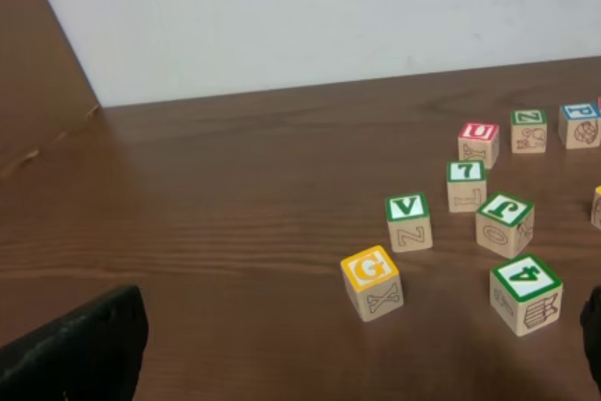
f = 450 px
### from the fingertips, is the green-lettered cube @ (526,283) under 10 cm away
no

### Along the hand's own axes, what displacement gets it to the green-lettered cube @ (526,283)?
right 9.6 cm, down 11.0 cm, forward 12.9 cm

